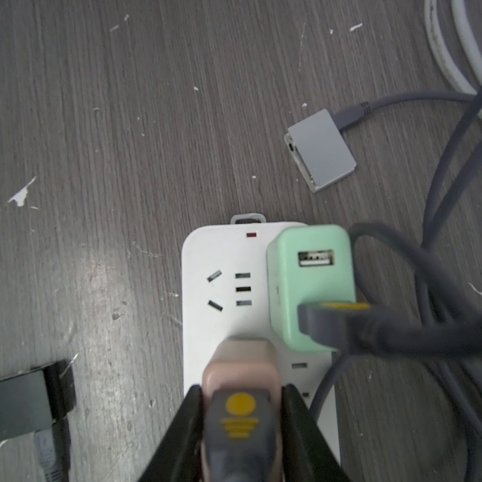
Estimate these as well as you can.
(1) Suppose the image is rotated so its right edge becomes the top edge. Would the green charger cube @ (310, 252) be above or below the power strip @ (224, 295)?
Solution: above
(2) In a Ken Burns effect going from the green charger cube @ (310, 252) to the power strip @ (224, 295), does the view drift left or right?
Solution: left
